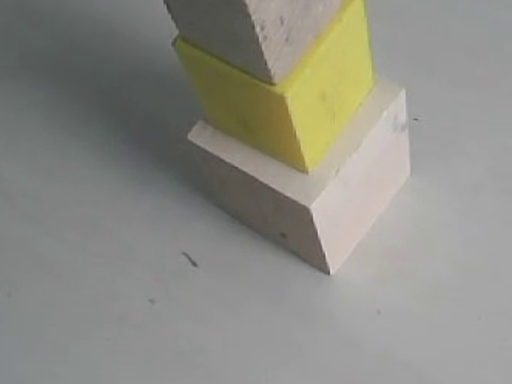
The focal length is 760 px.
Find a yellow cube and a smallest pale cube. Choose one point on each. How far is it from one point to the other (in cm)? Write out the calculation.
Yellow cube: pixel (293, 119), depth ≈ 32.4 cm
Smallest pale cube: pixel (318, 213), depth ≈ 36.7 cm
Offset across the image ≈ 3.6 cm
Depth offset = 36.7 - 32.4 = 4.3 cm
Distance = √(offset across the image² + depth offset²) = √(3.6² + 4.3²) = 5.6 cm
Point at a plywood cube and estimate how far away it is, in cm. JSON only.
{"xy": [256, 16], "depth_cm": 27.6}
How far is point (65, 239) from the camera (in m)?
0.455
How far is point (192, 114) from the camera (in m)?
0.481
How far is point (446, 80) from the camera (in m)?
0.472
